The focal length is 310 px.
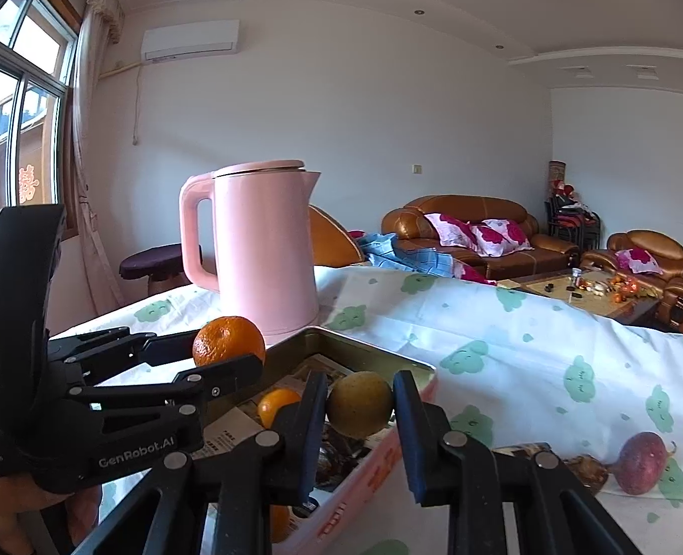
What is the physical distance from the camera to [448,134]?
9.376 ft

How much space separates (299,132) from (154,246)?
4.896 feet

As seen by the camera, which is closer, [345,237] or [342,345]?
[342,345]

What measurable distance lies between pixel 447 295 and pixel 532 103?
448.7 cm

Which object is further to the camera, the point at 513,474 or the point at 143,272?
the point at 143,272

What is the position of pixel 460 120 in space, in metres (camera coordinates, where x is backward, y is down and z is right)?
(-2.865, -1.740, 1.259)

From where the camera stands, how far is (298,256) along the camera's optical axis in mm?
388

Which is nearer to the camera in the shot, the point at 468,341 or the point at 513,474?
the point at 513,474

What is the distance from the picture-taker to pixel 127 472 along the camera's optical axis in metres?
0.075

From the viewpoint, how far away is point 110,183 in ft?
6.089

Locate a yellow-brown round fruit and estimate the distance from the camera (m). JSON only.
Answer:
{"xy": [360, 403], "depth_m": 0.105}

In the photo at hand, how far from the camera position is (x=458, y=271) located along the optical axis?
1.543 metres

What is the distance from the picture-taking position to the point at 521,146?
325.7cm

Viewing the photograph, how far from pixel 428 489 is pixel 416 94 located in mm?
3267

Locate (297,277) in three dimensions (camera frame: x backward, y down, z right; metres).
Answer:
(-0.391, 0.000, -0.056)

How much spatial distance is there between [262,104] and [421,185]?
1.681 m

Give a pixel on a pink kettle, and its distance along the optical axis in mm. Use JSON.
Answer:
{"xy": [259, 246], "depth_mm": 361}

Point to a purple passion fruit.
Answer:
(643, 462)

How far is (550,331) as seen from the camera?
0.309 metres

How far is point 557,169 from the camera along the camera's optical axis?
3.447m
